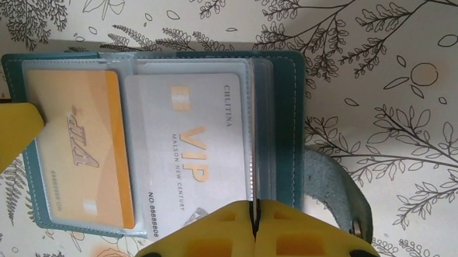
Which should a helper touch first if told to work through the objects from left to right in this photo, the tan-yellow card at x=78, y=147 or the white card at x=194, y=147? the tan-yellow card
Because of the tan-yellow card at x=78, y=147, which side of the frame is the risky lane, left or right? left
